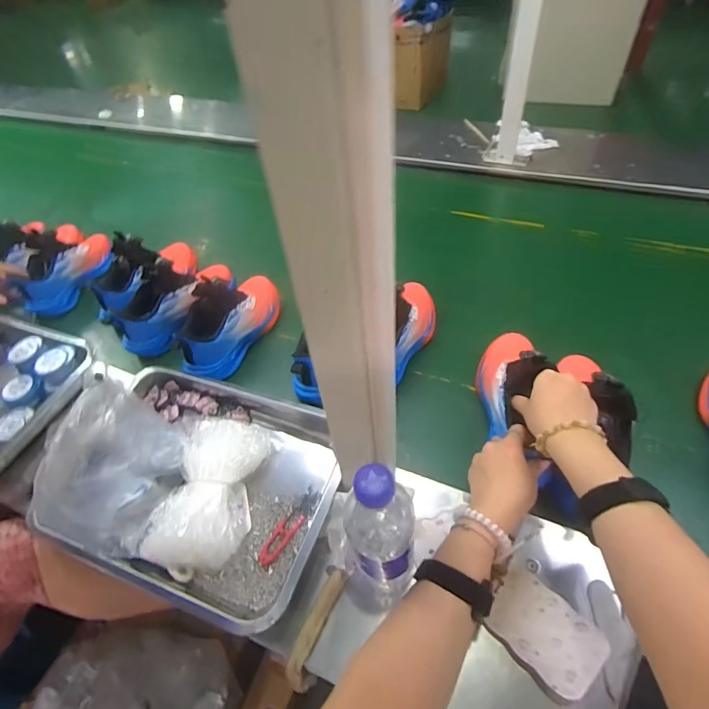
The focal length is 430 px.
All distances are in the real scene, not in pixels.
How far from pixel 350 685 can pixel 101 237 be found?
0.94 m

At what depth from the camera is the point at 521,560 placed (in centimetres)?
48.2

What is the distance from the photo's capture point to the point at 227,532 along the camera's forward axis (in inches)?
19.05

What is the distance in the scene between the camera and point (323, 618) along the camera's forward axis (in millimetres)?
463

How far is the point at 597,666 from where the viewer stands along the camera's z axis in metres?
0.40

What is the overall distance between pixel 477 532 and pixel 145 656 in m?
0.68

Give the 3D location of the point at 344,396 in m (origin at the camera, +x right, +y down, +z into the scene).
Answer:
(-0.008, 0.036, 0.363)

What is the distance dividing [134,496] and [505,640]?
43.3 centimetres

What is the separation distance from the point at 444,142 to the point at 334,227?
1056 millimetres

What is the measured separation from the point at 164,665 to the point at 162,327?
1.900ft

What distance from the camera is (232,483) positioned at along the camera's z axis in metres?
0.54

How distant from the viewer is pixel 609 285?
0.96 m

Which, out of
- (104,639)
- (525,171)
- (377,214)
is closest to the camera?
(377,214)

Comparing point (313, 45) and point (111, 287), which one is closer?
point (313, 45)

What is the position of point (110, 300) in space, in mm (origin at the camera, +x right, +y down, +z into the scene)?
(-423, -93, 746)

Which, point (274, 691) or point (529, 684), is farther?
point (274, 691)

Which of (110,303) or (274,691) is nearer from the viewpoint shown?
(110,303)

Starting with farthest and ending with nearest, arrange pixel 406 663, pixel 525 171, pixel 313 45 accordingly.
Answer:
pixel 525 171, pixel 406 663, pixel 313 45

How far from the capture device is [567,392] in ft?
1.52

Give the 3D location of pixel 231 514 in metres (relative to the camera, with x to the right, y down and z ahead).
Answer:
(-0.145, 0.189, 0.507)

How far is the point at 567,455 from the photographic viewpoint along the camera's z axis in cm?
41.4

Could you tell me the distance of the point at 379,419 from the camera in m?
0.39

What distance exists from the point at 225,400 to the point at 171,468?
0.409ft
